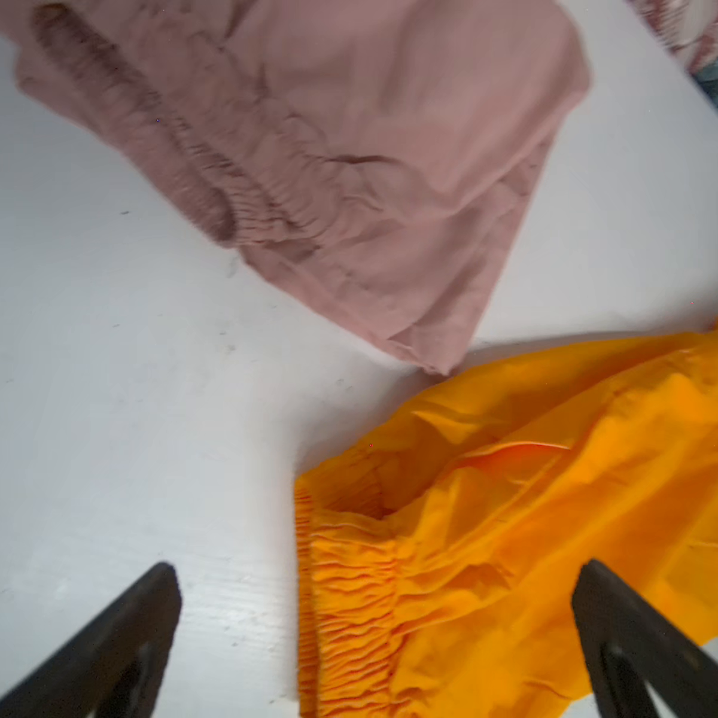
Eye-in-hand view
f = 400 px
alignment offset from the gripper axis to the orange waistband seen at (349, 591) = 1.1 cm left, 9.8 cm down.
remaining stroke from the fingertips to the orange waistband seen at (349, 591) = 6.5 cm.
